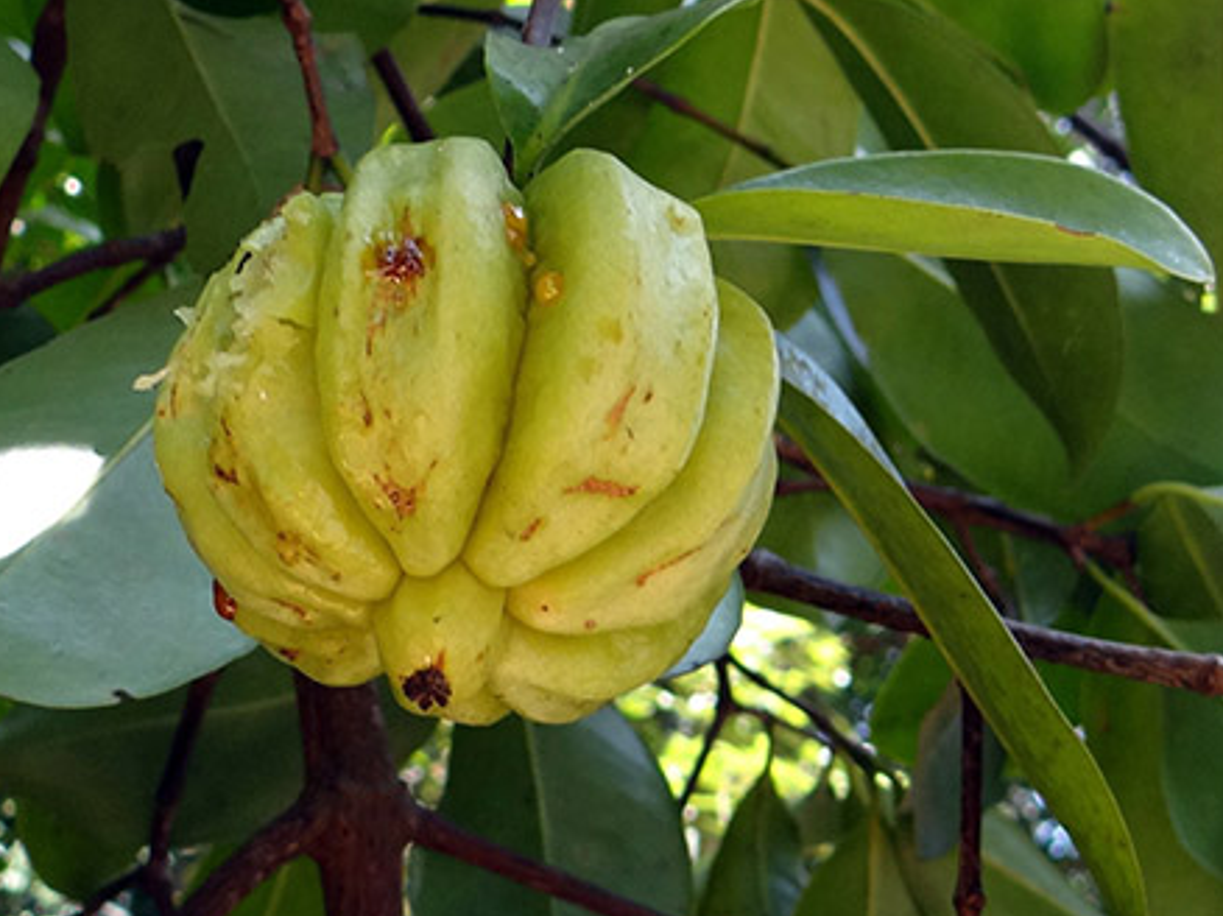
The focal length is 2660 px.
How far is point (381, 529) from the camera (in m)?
0.338
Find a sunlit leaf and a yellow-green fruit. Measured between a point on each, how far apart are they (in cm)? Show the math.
Sunlit leaf: pixel (23, 532), depth: about 39.4 cm
Yellow-green fruit: pixel (473, 431), depth: about 33.2 cm
Gap across the image: about 7.1 cm
Depth gap = 39.4 - 33.2 = 6.2 cm
Straight-line distance = sqrt(gap across the image^2 + depth gap^2) = sqrt(7.1^2 + 6.2^2) = 9.4 cm
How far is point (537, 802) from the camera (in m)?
0.559
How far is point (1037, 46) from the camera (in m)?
0.579
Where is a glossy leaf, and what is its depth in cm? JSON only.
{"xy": [959, 213], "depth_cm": 34.5}
